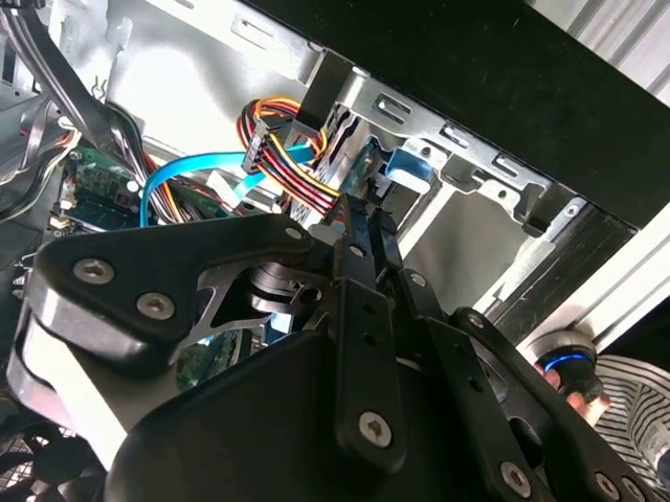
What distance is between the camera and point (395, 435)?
6.4cm

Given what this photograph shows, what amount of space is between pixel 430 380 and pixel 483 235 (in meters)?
0.157

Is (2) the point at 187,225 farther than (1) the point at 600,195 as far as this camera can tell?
No

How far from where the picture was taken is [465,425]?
0.073 metres

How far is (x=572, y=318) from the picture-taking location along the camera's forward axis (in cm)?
41.6

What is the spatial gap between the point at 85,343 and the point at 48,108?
7.81 inches

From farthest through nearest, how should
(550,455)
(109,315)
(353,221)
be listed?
(353,221)
(550,455)
(109,315)

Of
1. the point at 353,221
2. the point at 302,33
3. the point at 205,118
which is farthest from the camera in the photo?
the point at 205,118

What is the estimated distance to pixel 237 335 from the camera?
354 millimetres

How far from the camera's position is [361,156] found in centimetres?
16.3

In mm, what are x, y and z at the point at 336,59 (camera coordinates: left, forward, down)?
(-1, 121, -55)

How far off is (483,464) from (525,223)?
0.111 m

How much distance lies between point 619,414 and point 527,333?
0.691 metres

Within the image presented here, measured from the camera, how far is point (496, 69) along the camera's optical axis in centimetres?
11.9

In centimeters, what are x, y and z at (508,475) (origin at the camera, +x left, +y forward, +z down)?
(-2.8, 6.6, 3.6)

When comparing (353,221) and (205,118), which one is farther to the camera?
(205,118)

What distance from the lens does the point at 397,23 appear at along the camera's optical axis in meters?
0.112

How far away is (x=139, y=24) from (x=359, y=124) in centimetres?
18.3

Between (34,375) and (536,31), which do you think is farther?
(536,31)

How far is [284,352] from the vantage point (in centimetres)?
7.8

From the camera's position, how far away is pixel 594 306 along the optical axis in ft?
1.340

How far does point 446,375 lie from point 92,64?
0.237m

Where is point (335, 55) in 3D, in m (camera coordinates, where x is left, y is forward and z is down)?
(-0.001, 0.120, -0.056)
